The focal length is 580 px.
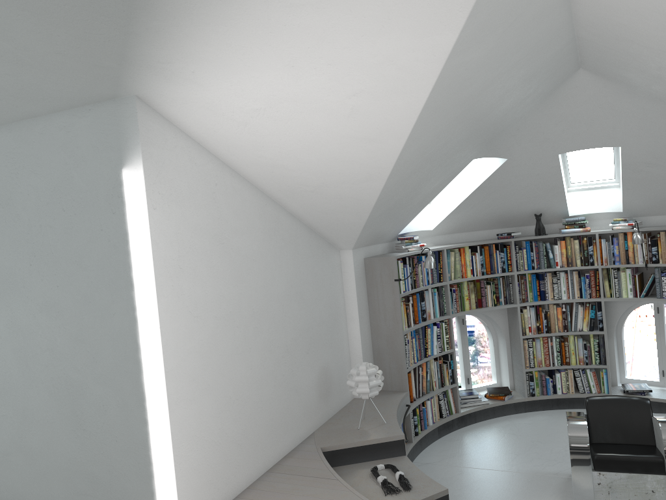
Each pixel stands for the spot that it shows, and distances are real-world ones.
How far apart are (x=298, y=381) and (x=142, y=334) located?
5.59ft

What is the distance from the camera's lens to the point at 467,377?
10634 mm

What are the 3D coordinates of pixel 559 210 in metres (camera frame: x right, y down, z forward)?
(2.66, -0.26, 6.78)

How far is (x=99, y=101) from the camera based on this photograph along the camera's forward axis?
135 inches

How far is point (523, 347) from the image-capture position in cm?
677

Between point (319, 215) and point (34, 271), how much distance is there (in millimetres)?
2179

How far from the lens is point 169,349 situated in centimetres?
340

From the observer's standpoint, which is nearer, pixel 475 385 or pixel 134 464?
pixel 134 464

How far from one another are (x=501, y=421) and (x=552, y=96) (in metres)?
3.67

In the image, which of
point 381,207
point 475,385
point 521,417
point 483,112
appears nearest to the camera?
point 483,112

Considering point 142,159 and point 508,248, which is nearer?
point 142,159

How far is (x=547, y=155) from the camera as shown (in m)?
5.90

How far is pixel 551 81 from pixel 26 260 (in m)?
4.10

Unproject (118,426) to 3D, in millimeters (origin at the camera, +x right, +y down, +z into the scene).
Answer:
(-1316, 1187, 3529)

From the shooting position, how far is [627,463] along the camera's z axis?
4459mm

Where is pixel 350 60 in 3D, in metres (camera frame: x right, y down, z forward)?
(0.09, -0.85, 2.86)

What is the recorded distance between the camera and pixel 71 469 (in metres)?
3.73

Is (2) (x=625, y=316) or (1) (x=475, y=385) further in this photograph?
(1) (x=475, y=385)

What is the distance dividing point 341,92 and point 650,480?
12.4 ft

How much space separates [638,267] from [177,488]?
5.63m

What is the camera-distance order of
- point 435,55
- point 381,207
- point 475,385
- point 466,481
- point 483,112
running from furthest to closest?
point 475,385 → point 466,481 → point 381,207 → point 483,112 → point 435,55

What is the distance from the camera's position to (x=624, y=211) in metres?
6.62

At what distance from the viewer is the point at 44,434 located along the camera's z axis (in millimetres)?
3814
